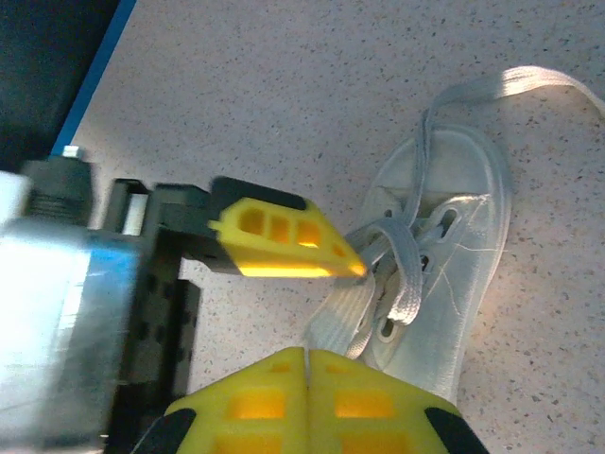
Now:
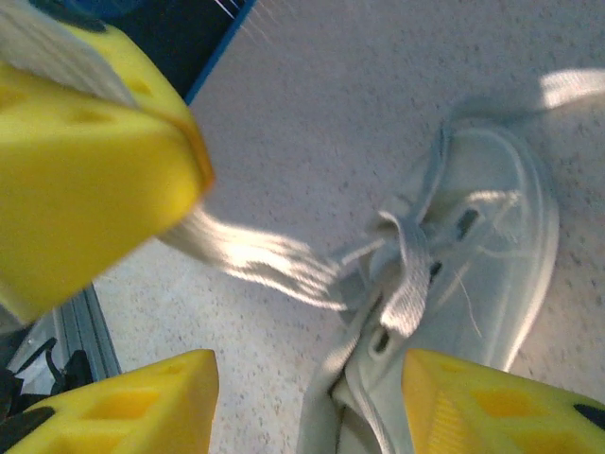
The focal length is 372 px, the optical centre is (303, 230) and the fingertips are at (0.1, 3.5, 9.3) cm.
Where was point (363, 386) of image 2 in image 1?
[378, 363]
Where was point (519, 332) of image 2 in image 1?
[480, 300]
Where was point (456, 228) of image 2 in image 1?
[438, 228]
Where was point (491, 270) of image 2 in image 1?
[465, 262]
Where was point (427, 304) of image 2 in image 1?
[422, 297]
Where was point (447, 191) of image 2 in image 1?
[430, 190]
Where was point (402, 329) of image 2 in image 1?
[405, 320]
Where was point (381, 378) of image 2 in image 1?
[391, 356]
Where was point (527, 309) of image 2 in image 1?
[486, 283]
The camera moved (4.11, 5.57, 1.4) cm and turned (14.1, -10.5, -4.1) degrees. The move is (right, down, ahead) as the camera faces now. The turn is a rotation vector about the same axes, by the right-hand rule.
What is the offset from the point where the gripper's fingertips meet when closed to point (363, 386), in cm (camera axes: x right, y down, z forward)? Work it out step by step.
In image 1: (378, 363)
Lens distortion: small
Corrected for the turn = (378, 363) rotated by (-14.1, 10.5, 4.1) degrees = (453, 500)
Parallax in y = 500 - 386 = 114 px
Pixels from centre = 500 - 230 = 270 px
Depth = (focal length * move down - pixels from centre * move ahead) / parallax = (372 * 5.57 - 270 * 1.4) / 114 = (2072.04 - 378) / 114 = 1694.04 / 114 = 14.9 cm
Right of the camera = (x - centre x) * depth / focal length = (363 - 303) * 14.9 / 372 = 2.4 cm
Down from the camera = (y - centre y) * depth / focal length = (386 - 230) * 14.9 / 372 = 6.2 cm
From the fingertips = (right, down, depth) - fingertips = (2.4, 6.2, 14.9) - (0.1, 3.5, 9.3) = (2.3, 2.7, 5.6) cm
Would closing now pinch that exact spot? no
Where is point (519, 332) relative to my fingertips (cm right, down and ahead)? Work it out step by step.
In image 1: (480, 300)
Lens distortion: small
Corrected for the turn = (480, 300) rotated by (-14.1, 10.5, 4.1) degrees = (585, 436)
Parallax in y = 436 - 332 = 104 px
Pixels from centre = 436 - 230 = 206 px
Depth = (focal length * move down - pixels from centre * move ahead) / parallax = (372 * 5.57 - 206 * 1.4) / 104 = (2072.04 - 288.4) / 104 = 1783.64 / 104 = 17.2 cm
Right of the camera = (x - centre x) * depth / focal length = (519 - 303) * 17.2 / 372 = 10.0 cm
Down from the camera = (y - centre y) * depth / focal length = (332 - 230) * 17.2 / 372 = 4.7 cm
From the fingertips = (right, down, depth) - fingertips = (10.0, 4.7, 17.2) - (0.1, 3.5, 9.3) = (9.9, 1.2, 7.9) cm
Would closing now pinch that exact spot? no
